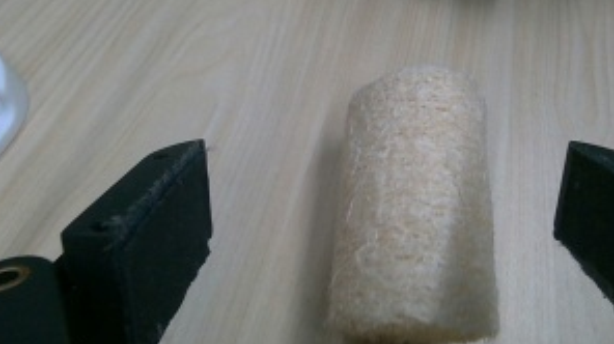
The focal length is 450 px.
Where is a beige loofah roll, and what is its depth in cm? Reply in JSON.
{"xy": [413, 293], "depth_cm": 11.0}
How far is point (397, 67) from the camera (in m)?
0.21
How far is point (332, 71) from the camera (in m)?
0.21
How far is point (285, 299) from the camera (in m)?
0.15
